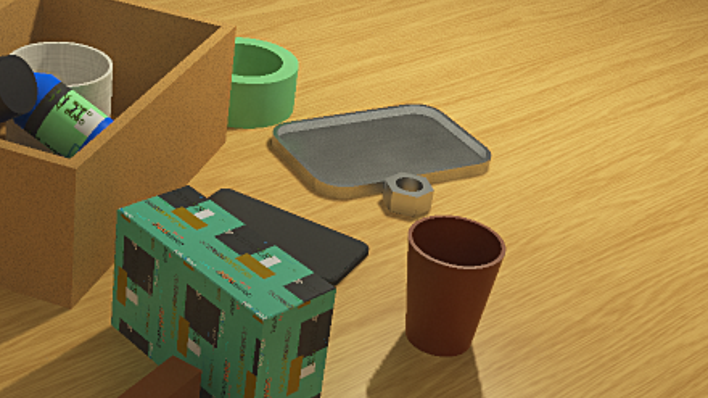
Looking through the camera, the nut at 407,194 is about 1129 millimeters away.
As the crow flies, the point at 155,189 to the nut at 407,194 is 221 millimeters.
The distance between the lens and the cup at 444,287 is 930 millimeters.
